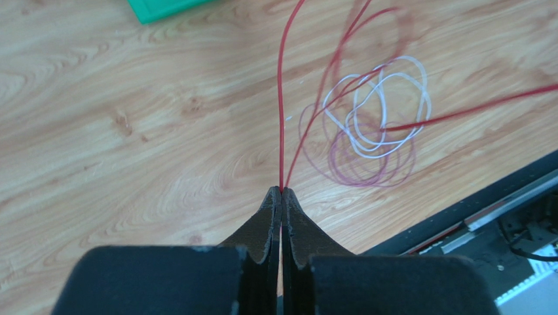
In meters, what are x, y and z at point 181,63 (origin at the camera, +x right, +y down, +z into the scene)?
(-0.132, -0.124, 0.364)

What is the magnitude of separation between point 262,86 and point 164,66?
12.7 centimetres

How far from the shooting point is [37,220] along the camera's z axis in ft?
1.086

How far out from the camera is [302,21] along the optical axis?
39.3cm

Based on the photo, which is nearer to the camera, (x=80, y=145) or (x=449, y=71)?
(x=80, y=145)

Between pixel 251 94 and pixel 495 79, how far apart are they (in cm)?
38.4

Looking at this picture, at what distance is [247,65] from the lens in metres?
0.378

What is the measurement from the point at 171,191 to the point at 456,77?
1.462 feet

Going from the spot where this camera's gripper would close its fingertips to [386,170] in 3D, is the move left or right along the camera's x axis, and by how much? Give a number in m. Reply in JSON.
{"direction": "right", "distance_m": 0.148}

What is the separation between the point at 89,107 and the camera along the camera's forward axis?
34.4 cm

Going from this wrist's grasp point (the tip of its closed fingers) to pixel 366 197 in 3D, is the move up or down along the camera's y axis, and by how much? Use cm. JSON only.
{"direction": "down", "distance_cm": 3.5}

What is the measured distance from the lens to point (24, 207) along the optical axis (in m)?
0.329

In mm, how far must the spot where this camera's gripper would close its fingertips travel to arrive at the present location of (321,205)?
248

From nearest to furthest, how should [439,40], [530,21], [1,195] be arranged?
[1,195]
[439,40]
[530,21]

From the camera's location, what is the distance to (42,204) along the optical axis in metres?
0.332

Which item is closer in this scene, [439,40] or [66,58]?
[66,58]

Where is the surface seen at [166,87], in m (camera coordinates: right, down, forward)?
(-0.150, -0.093, 0.360)

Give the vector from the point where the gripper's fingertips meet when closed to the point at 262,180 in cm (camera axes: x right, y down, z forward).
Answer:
(-2.7, 0.9, 22.6)

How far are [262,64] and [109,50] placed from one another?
0.632 ft

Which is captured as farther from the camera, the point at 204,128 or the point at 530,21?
the point at 530,21

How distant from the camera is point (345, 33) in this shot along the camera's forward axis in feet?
1.319

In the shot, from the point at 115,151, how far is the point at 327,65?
0.299 meters

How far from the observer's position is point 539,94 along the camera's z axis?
1.486ft

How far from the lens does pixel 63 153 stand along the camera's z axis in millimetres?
338

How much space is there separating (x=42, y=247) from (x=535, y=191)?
27.28 inches

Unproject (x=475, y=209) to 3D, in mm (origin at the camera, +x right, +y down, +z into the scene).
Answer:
(293, 76, 428)

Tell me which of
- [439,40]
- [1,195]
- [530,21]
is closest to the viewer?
[1,195]
